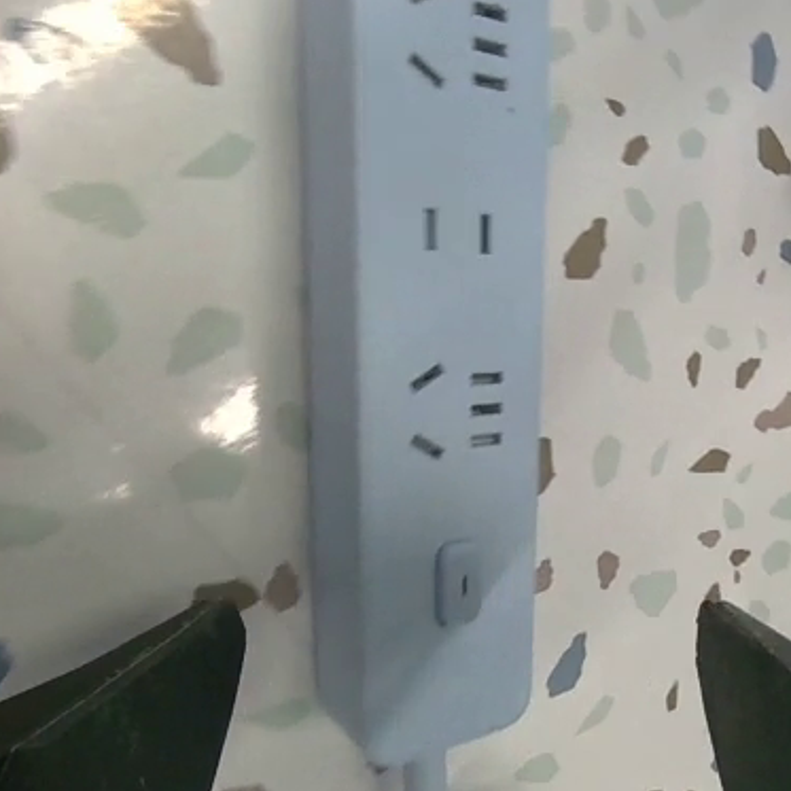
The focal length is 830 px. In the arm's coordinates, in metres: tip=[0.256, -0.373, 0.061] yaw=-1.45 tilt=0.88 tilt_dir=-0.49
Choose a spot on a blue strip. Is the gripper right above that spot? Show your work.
Blue strip: at (414, 389)
Going straight down, the gripper lands at: (405, 586)
Gap right in the image ≈ 0.002 m
Gap up in the image ≈ 0.039 m
Image right, in the arm's axes = (cos(yaw), sin(yaw)) = (cos(-1.45), sin(-1.45)) = (0.121, -0.993)
Image up, in the arm's axes = (-sin(yaw), cos(yaw)) = (0.993, 0.121)
Move = gap right × image right + gap up × image up = 0.002 × (0.121, -0.993) + 0.039 × (0.993, 0.121) = (0.039, 0.003) m
Target = tip + move = (0.256, -0.373) + (0.039, 0.003) = (0.295, -0.370) m
Length of the move = √(0.039² + 0.003²) = 0.039 m
Lined up (within 0.02 m)? 0.039 ≥ 0.02, so no
